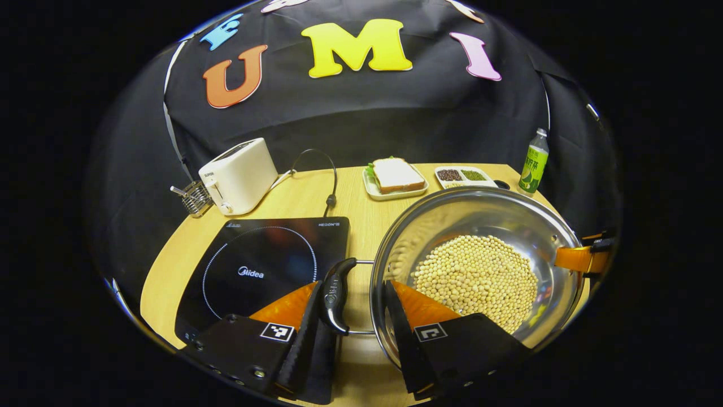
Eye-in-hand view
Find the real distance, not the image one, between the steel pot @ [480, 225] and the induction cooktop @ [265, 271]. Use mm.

304 mm

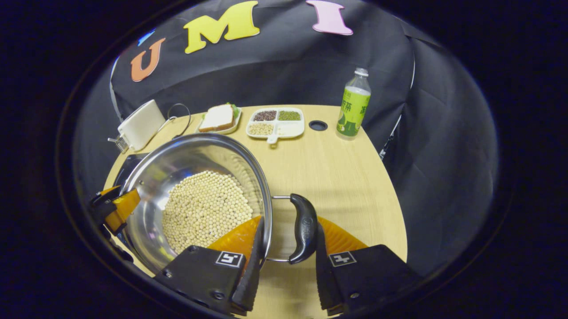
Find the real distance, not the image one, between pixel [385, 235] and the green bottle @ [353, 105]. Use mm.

315 mm

